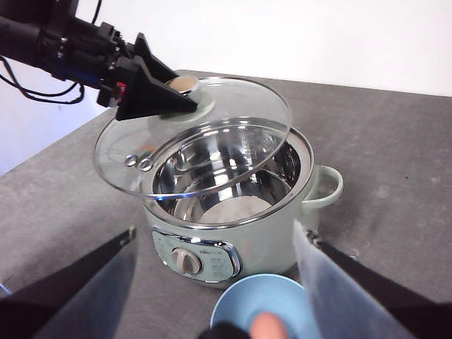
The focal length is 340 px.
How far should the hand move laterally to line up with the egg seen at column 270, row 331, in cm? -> Right: 5.5 cm.
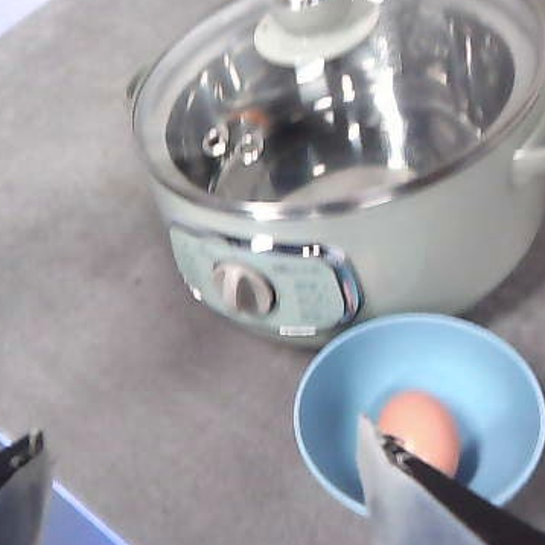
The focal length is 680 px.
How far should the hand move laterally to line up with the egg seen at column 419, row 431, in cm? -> Right: 10.9 cm.
